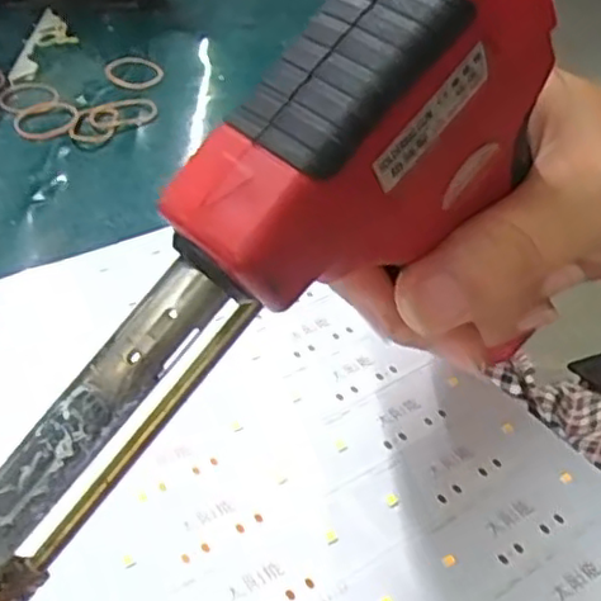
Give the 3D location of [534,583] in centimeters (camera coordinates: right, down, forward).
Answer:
(6.1, 7.3, 20.8)

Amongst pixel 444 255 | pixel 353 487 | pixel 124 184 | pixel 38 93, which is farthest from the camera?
pixel 38 93

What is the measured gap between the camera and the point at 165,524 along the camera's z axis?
0.21 m

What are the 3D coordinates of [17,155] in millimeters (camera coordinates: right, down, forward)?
(-132, -68, 362)

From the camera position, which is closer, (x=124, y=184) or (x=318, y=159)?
(x=318, y=159)

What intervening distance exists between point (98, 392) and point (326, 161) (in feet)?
0.20

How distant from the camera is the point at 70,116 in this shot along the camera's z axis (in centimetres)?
39.4

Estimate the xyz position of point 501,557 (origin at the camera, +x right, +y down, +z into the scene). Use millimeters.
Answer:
(53, 68, 213)

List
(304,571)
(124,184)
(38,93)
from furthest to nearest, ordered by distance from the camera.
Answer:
(38,93)
(124,184)
(304,571)

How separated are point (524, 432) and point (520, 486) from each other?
2.1cm

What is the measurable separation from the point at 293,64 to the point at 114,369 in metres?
0.07

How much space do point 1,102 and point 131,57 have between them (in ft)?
0.28

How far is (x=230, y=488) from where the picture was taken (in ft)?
0.73

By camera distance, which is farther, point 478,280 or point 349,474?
point 349,474

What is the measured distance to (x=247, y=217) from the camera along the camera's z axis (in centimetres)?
13.9

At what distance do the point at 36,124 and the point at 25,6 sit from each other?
154 millimetres

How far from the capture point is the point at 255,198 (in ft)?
0.46

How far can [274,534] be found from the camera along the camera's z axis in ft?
0.70

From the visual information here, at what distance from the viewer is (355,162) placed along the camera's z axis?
0.473 ft

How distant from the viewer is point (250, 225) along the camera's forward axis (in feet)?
0.45

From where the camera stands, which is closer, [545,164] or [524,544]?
[545,164]

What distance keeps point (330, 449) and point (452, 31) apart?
0.437ft

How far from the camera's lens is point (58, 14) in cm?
49.8
